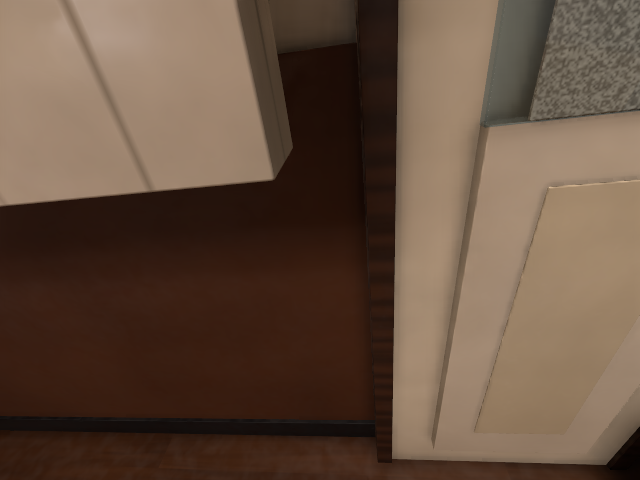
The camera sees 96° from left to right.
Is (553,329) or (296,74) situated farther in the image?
(553,329)

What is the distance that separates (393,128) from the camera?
34.9cm

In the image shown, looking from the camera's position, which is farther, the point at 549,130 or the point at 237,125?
the point at 549,130

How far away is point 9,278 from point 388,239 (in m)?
0.822

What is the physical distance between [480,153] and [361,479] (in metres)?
0.886

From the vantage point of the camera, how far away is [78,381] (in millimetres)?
848

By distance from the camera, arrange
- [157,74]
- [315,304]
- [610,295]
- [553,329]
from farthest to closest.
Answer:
[315,304], [553,329], [610,295], [157,74]

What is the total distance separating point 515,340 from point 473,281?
6.20 inches

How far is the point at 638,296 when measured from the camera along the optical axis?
1.407 ft

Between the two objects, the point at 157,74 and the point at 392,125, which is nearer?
the point at 157,74

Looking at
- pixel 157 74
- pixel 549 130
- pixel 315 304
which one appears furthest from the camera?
pixel 315 304

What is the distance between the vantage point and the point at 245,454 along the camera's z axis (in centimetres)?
88.2

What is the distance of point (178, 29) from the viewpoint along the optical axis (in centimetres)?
12.8

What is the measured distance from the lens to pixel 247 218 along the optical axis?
0.516m

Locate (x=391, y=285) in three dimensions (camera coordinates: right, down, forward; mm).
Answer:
(118, 75, 477)

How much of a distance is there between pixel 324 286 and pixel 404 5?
0.450m

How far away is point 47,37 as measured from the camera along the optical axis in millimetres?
133

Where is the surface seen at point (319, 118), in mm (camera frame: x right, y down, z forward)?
(-1, -176, 419)

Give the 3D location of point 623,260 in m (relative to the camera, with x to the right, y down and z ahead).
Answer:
(0.419, 0.028, 0.399)

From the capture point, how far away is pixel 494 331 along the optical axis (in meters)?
0.495

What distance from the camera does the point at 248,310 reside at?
2.099 ft

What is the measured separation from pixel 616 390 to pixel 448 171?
0.577 metres

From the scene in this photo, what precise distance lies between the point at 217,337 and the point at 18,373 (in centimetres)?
67.5
